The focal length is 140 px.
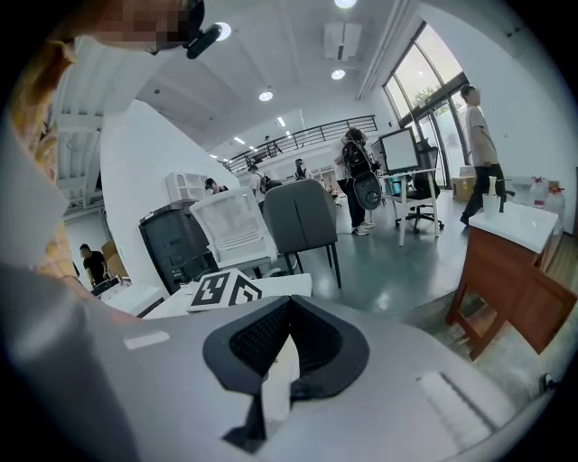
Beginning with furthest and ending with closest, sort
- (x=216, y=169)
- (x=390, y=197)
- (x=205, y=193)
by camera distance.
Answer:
(x=216, y=169), (x=205, y=193), (x=390, y=197)

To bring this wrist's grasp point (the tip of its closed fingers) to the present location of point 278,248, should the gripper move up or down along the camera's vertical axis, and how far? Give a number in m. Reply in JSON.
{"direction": "down", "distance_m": 0.069}

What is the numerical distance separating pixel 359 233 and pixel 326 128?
5096mm

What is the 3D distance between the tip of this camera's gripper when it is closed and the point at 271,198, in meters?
0.643

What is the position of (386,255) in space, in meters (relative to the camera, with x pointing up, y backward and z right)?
(-0.262, -1.158, 0.934)

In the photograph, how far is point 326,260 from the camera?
4.724 feet

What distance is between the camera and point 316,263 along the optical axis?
4.731 feet

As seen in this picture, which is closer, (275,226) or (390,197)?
(275,226)

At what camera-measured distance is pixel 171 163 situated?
2040mm

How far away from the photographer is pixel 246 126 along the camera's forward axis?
4.737 metres

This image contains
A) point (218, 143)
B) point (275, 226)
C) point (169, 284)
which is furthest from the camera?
point (218, 143)

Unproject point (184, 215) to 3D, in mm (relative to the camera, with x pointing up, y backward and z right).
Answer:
(124, -1023, -950)

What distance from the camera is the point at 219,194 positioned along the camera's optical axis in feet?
2.415

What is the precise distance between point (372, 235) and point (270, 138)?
19.654 feet

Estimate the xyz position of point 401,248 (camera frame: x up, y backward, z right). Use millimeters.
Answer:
(-202, -1172, 1135)

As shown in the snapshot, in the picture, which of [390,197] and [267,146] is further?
[267,146]

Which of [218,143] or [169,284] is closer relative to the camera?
[169,284]

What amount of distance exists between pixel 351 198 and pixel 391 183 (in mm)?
672

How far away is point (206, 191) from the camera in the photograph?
2.724 metres

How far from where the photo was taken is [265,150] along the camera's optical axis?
551.3 centimetres

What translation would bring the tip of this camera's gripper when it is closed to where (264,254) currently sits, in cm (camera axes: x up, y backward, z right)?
(-11.4, -78.1, -17.6)

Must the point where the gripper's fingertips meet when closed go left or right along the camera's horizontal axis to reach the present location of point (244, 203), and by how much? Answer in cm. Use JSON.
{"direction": "left", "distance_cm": 28.5}

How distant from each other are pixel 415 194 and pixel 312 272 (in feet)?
5.045

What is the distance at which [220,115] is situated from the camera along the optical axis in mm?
4230

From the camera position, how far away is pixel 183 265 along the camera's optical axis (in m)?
1.001

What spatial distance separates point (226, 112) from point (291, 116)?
2715mm

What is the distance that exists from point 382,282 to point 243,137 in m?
6.923
